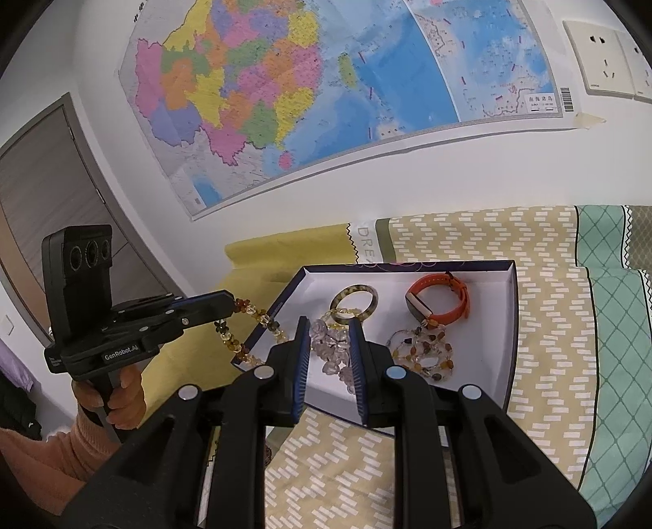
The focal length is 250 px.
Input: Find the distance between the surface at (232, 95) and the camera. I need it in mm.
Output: 338 millimeters
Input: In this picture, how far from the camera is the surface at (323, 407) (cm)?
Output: 19.7 centimeters
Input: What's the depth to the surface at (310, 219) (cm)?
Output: 46.2 centimeters
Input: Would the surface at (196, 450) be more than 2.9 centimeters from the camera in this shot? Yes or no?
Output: yes
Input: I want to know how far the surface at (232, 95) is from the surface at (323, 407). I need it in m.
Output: 0.469 meters
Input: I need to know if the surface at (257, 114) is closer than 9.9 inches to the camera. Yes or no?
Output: no
